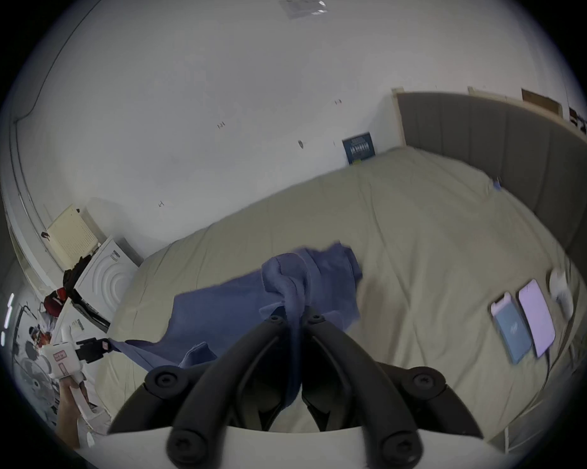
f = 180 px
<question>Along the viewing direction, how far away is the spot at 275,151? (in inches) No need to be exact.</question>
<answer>Roughly 36 inches from the viewpoint.</answer>
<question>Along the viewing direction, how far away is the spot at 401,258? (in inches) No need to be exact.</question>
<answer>Roughly 14 inches from the viewpoint.</answer>
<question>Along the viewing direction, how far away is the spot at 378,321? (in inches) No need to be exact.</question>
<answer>Roughly 11 inches from the viewpoint.</answer>
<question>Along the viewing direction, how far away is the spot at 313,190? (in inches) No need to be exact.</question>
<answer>Roughly 31 inches from the viewpoint.</answer>
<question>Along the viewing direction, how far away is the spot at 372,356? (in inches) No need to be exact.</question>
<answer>Roughly 10 inches from the viewpoint.</answer>
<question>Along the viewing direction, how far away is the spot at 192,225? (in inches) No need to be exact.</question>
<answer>Roughly 44 inches from the viewpoint.</answer>
